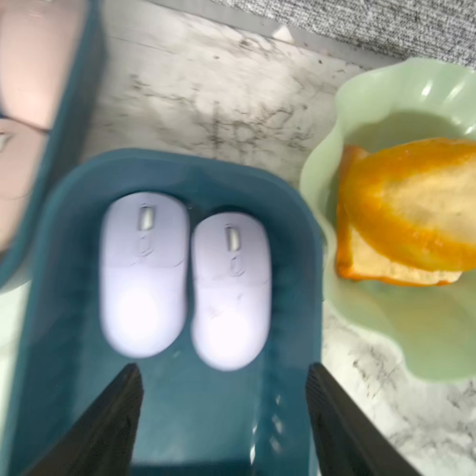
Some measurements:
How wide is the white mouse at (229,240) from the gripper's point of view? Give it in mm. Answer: 54 mm or so.
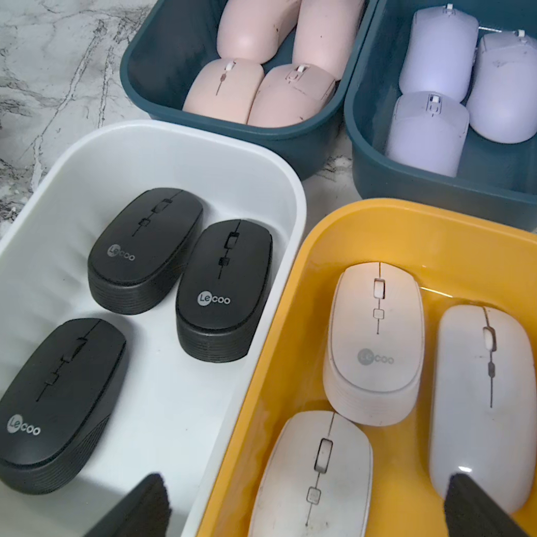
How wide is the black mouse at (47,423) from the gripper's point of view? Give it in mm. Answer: 59 mm or so.
